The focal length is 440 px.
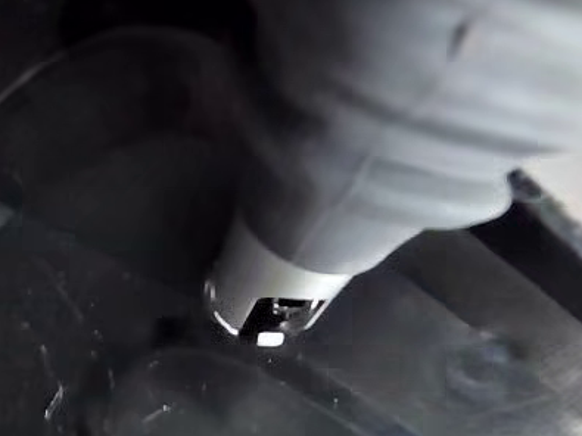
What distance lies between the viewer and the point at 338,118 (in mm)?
55

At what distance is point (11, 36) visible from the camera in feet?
0.299

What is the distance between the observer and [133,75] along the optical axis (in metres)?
0.096

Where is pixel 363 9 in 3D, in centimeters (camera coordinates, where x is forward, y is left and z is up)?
(4.7, -0.7, 2.1)

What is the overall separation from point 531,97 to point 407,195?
0.056 ft

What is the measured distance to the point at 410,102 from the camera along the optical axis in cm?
5.1

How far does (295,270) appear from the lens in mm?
74

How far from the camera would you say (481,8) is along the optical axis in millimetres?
45

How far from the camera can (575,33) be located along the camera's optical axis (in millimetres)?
47

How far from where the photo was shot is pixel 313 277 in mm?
76

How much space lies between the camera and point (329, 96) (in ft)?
0.178

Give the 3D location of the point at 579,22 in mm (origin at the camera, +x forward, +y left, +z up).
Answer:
(46, -28, 19)

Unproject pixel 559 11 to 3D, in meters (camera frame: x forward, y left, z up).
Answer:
(0.045, -0.025, 0.020)
